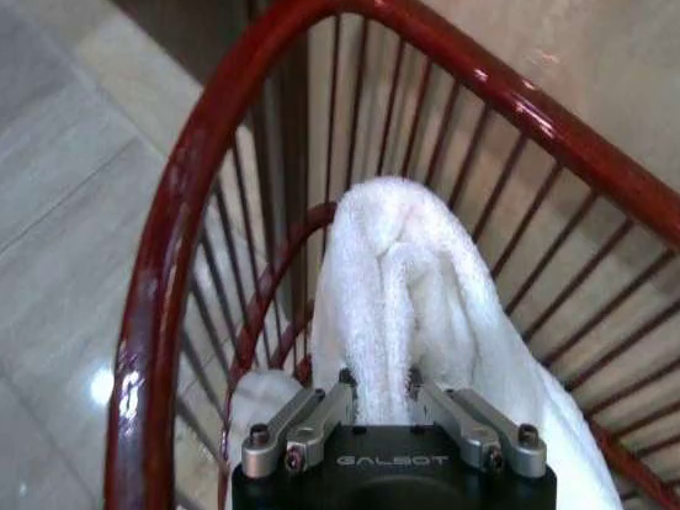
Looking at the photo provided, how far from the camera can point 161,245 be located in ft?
0.512

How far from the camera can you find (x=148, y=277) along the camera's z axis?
15.1 cm

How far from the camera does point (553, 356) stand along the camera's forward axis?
0.910 ft

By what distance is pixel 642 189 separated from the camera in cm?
18.2
